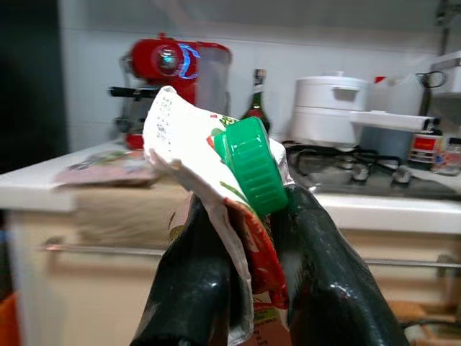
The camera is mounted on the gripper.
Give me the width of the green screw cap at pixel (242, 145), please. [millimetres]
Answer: 11 millimetres
